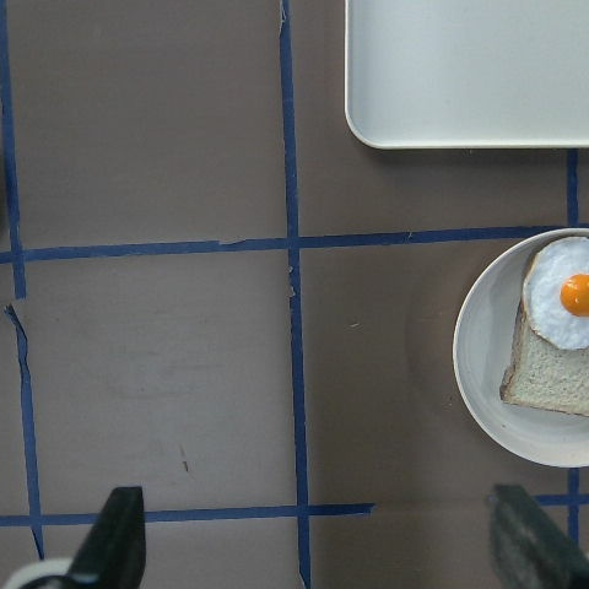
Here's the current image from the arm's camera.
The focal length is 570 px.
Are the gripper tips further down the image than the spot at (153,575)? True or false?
False.

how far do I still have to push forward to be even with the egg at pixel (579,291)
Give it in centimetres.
29.9 centimetres ahead.

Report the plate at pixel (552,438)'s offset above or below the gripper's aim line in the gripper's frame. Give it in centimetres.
Shift 10.0 centimetres down.

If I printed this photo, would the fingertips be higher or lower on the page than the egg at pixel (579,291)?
The fingertips are lower in the photo.

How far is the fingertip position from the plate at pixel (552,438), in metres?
0.408 metres, roughly.

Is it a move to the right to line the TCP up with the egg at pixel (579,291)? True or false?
true

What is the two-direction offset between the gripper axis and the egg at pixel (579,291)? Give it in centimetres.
Go 23.8 centimetres right and 3.0 centimetres up.

